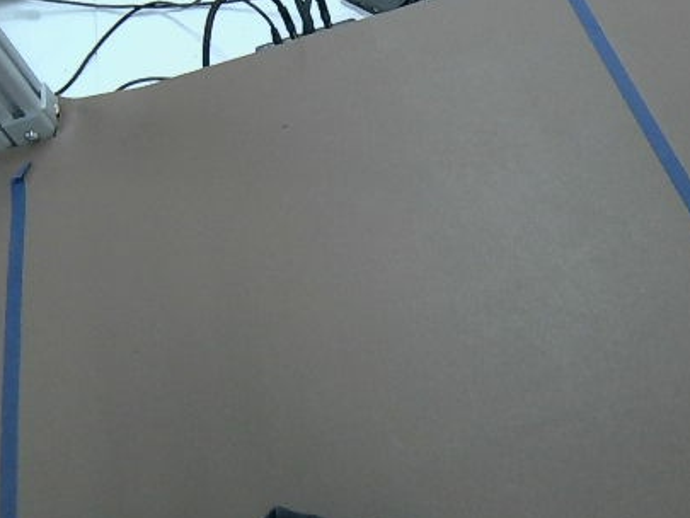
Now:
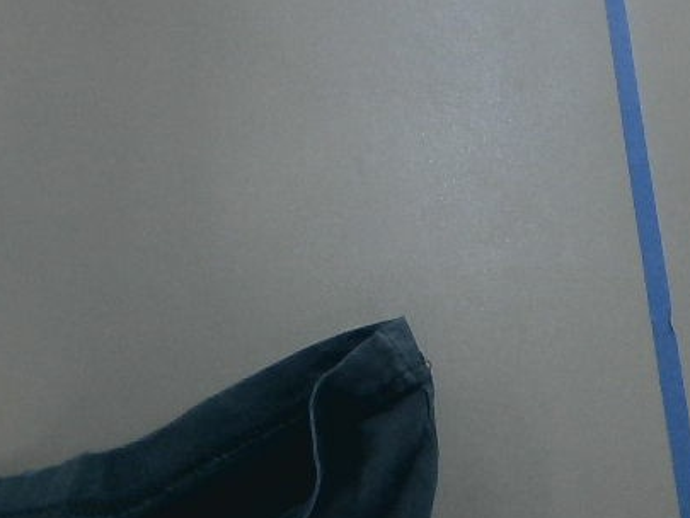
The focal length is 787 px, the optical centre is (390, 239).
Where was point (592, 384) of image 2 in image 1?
[688, 320]
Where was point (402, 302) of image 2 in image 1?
[522, 305]
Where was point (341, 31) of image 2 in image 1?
[414, 138]
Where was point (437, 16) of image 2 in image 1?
[479, 107]
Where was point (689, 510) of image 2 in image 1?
out of view
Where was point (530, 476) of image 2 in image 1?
[664, 399]
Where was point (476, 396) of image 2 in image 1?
[601, 354]
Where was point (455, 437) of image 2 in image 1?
[595, 388]
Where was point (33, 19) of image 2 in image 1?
[196, 198]
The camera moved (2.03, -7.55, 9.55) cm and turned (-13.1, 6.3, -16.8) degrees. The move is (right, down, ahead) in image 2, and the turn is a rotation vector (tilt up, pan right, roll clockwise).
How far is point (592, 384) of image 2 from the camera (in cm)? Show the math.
Same point in image 1: (688, 320)
Lens distortion: small
Without the rotation = (688, 320) rotated by (13.1, -6.3, 16.8) degrees = (583, 209)
Parallax in y = 209 - 384 = -175 px
Pixels from centre = 209 - 239 = -30 px
Depth = (focal length × move down - pixels from centre × move ahead) / parallax = (787 × (-7.55) - (-30) × 9.55) / (-175) = (-5941.85 - (-286.5)) / (-175) = -5655.35 / (-175) = 32.3 cm
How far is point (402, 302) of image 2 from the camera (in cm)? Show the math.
Same point in image 1: (522, 305)
Lens distortion: small
Without the rotation = (522, 305) rotated by (13.1, -6.3, 16.8) degrees = (437, 149)
Parallax in y = 149 - 302 = -153 px
Pixels from centre = 149 - 239 = -90 px
Depth = (focal length × move down - pixels from centre × move ahead) / parallax = (787 × (-7.55) - (-90) × 9.55) / (-153) = (-5941.85 - (-859.5)) / (-153) = -5082.35 / (-153) = 33.2 cm
